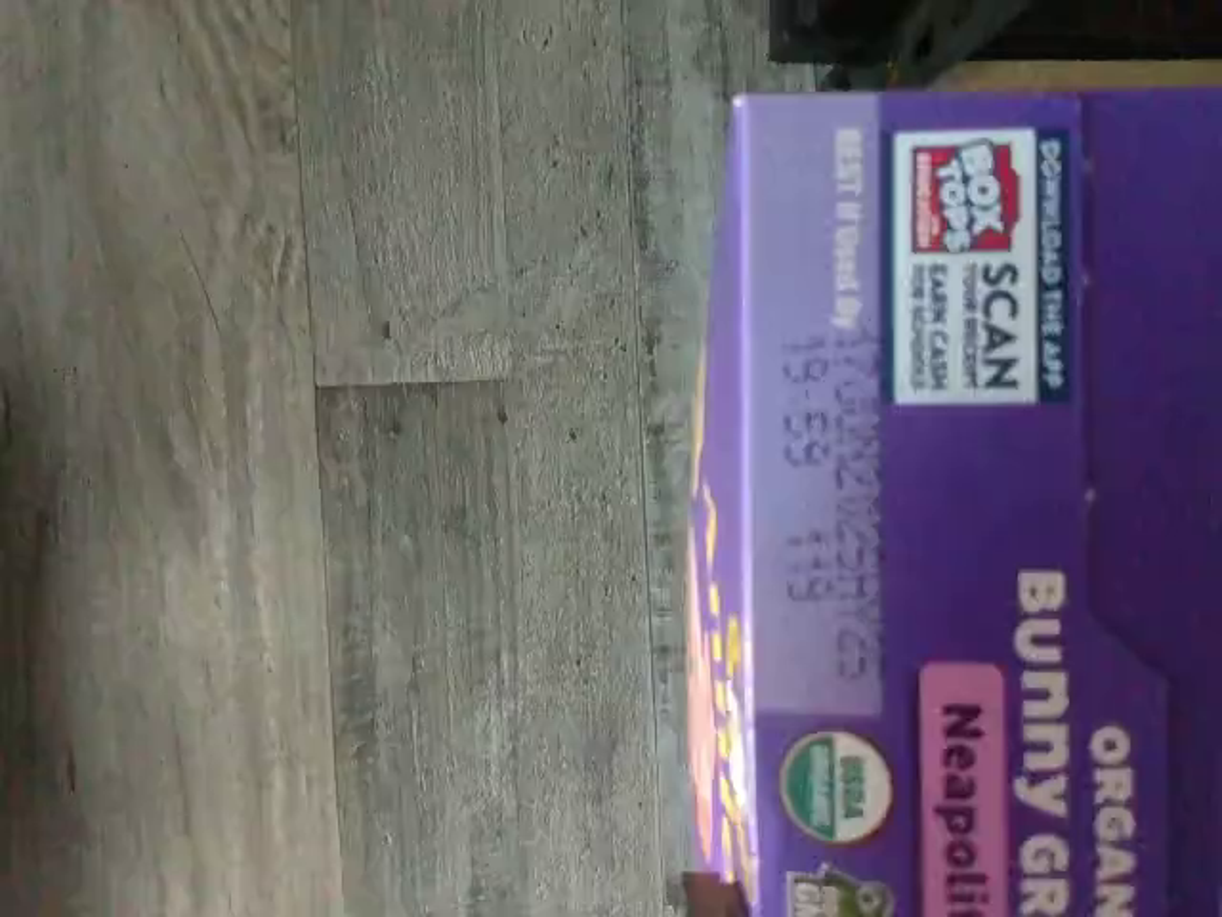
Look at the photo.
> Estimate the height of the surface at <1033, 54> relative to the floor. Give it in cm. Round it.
about 9 cm
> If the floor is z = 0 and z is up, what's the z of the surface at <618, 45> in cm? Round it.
about 0 cm
